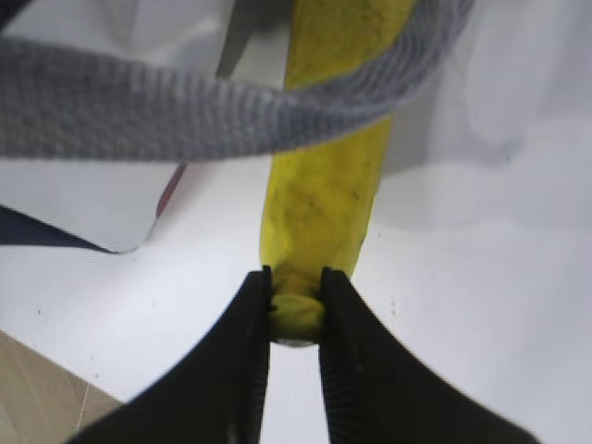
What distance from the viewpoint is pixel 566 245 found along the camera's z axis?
0.513ft

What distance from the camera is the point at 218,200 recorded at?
0.20 meters

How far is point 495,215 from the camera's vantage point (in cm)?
16.3

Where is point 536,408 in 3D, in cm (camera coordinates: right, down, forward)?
(8.7, 7.4, 16.7)

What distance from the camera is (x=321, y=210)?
12.5 cm

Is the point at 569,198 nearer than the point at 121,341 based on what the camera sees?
Yes

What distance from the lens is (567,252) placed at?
0.514ft

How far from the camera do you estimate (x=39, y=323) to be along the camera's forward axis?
243 mm

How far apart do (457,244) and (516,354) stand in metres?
0.04

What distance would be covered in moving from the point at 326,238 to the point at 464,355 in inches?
3.47

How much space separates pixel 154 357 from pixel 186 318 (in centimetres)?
2.9

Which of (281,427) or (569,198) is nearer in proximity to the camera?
(569,198)

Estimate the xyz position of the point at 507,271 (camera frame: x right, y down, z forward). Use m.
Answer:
(0.075, 0.024, 0.164)

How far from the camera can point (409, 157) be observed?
0.17 metres

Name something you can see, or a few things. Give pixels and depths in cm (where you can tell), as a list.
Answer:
- curved yellow banana (324, 185): 12.6 cm
- grey webbing handle (185, 106)

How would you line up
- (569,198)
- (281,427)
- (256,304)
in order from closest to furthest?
(256,304), (569,198), (281,427)

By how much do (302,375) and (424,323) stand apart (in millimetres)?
58

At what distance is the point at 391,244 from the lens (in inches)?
6.94
